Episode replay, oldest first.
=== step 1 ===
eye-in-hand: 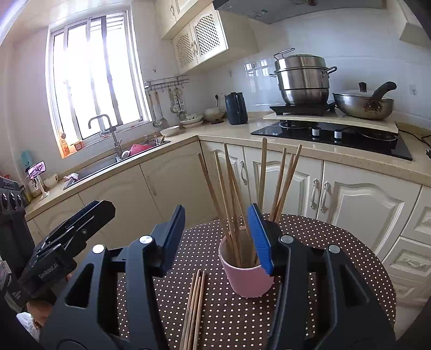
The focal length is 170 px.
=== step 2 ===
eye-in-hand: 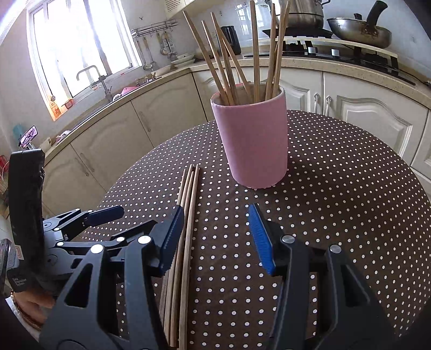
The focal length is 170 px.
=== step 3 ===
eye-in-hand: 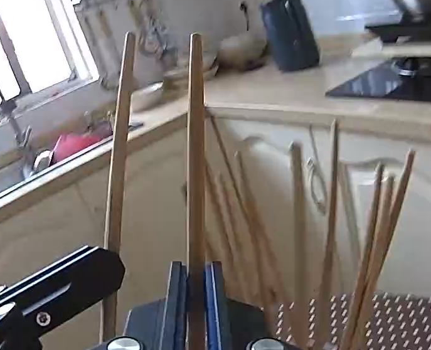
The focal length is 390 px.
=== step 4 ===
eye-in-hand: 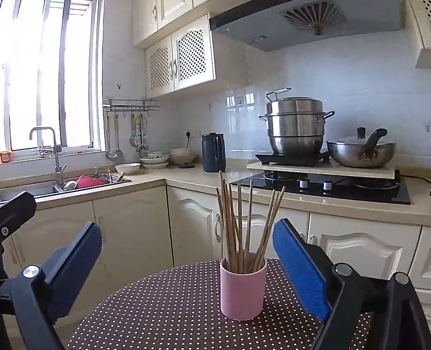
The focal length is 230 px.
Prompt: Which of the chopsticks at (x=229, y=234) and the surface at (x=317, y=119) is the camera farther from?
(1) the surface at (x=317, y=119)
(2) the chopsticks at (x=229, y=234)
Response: (1)

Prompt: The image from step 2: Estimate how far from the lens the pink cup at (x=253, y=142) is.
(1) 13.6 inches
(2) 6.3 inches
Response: (2)

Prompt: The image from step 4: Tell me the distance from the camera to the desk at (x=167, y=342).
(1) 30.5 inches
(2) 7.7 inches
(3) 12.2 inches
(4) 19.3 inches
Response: (3)

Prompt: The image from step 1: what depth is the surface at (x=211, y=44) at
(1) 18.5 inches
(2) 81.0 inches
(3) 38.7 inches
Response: (3)

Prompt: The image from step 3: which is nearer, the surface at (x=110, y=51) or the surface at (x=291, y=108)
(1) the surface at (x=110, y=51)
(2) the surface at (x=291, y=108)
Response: (2)

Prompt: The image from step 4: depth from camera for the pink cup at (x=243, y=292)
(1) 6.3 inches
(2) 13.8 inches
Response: (2)

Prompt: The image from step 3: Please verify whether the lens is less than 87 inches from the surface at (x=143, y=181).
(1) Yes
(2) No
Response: (1)

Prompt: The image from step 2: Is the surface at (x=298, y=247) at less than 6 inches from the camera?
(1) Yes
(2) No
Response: (1)

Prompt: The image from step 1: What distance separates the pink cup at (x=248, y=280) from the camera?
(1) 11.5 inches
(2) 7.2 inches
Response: (2)

